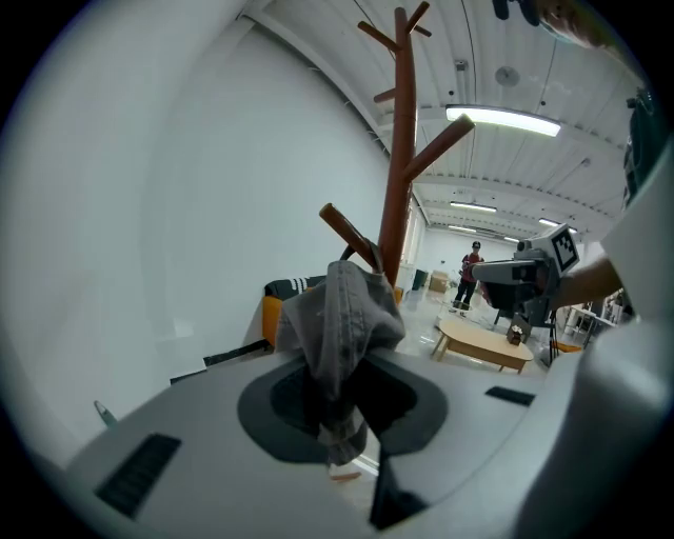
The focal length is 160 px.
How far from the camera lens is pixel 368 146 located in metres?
1.735

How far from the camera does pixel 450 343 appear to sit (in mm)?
1060

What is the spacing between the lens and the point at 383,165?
2.148m

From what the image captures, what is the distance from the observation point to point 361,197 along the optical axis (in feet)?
6.247

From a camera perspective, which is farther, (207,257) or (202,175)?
(207,257)

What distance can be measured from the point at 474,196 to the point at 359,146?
309.6 cm

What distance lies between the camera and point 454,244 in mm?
4632

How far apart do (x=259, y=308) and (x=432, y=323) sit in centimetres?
243.0

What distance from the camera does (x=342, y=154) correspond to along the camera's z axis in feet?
4.775

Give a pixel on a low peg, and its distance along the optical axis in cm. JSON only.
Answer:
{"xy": [348, 234], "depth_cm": 16.7}

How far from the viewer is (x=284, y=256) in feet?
4.201

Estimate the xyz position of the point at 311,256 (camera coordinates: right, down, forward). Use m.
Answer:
(-0.256, -0.130, 1.510)

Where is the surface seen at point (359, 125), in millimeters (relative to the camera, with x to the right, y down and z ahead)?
(262, -1734, 1511)

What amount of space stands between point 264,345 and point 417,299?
3307mm

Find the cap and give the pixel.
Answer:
[337, 326]

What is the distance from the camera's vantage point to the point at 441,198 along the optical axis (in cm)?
350.3

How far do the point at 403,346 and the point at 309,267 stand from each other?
4.517 feet

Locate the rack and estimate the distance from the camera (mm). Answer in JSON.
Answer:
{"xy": [398, 158], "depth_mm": 169}

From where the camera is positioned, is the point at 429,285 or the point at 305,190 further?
the point at 429,285

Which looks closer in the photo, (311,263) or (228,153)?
(228,153)
